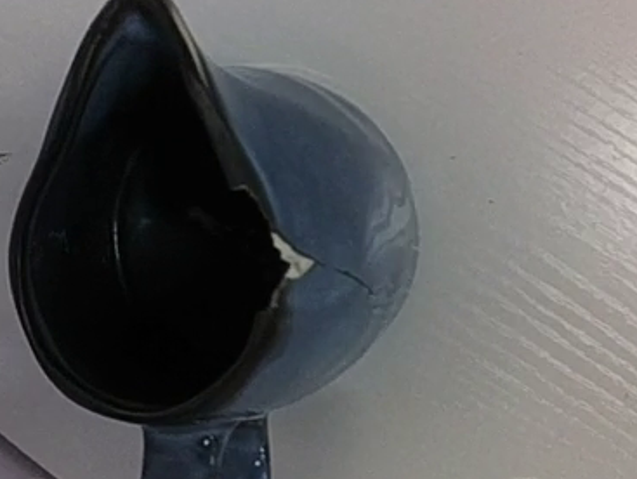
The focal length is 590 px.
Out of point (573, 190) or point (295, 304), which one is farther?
point (573, 190)

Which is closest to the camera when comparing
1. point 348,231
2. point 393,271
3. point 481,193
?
point 348,231

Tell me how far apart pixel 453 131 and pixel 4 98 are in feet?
0.499

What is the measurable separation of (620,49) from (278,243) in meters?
0.131

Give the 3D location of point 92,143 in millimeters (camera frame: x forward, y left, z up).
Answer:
(105, 42, 18)

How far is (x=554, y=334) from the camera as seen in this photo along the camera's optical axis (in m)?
0.165

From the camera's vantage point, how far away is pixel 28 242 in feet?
0.311

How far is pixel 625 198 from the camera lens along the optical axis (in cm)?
15.9

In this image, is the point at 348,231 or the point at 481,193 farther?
the point at 481,193

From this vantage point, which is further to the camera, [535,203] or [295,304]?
[535,203]

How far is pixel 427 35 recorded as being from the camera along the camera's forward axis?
164 mm

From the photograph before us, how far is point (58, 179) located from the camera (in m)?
0.096

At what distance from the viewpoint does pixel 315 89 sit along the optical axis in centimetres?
15.9

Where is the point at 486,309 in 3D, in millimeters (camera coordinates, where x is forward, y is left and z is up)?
(167, -49, -21)

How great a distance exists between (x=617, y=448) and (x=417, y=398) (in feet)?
0.225

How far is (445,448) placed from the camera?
6.76 inches

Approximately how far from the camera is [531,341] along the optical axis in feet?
0.544

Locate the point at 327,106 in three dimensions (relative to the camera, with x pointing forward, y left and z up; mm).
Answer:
(146, -2, 33)

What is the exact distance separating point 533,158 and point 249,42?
9.1cm

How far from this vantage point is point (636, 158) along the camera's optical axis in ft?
0.518

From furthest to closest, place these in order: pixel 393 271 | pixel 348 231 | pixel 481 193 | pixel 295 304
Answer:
pixel 481 193 > pixel 393 271 > pixel 348 231 > pixel 295 304

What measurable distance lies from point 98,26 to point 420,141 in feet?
0.340
